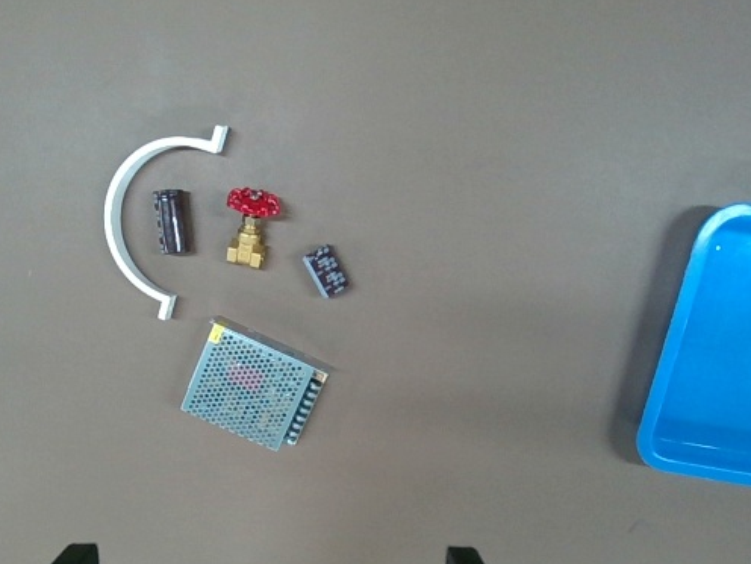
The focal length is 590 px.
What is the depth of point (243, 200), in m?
0.55
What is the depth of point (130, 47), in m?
0.56
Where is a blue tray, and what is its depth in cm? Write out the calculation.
Pixel: (716, 411)
Opposite edges: (713, 216), (713, 478)
Span in the image = 478 − 216 = 262 px
True span ≈ 25.6 cm
Distance = focal length × true span / span in the image = 590 × 25.6 / 262 = 57.6 cm
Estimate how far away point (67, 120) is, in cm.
58.4
